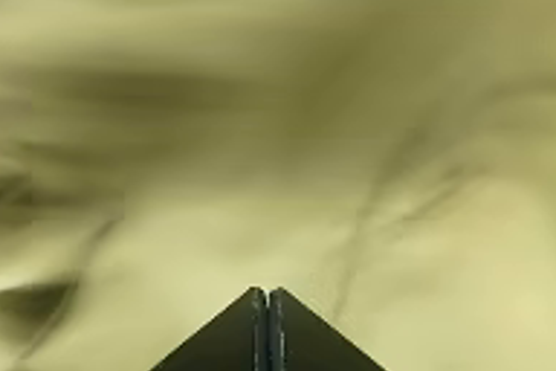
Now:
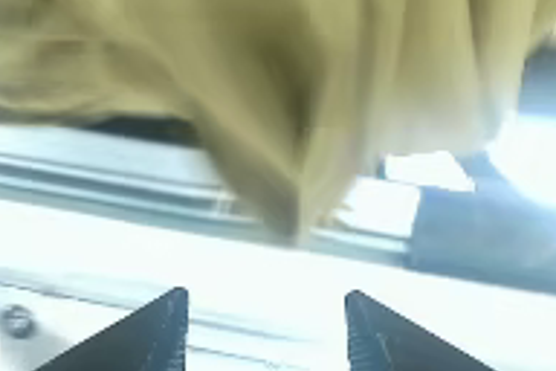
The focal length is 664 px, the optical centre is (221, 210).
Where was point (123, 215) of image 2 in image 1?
out of view
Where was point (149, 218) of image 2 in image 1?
out of view
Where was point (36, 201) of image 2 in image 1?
out of view
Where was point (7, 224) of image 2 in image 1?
out of view
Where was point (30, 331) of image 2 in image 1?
out of view
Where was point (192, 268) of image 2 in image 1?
out of view
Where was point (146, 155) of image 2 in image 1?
out of view
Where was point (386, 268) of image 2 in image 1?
out of view
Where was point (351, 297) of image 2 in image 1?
on the gripper
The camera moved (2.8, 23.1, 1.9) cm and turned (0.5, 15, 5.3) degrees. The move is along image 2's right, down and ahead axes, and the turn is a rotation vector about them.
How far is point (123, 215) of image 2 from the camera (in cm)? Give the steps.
In image 1: out of view, so can't triangulate
Depth by eye ≈ 33.8 cm
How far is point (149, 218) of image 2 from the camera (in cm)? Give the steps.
In image 1: out of view, so can't triangulate
Depth by eye ≈ 33.7 cm
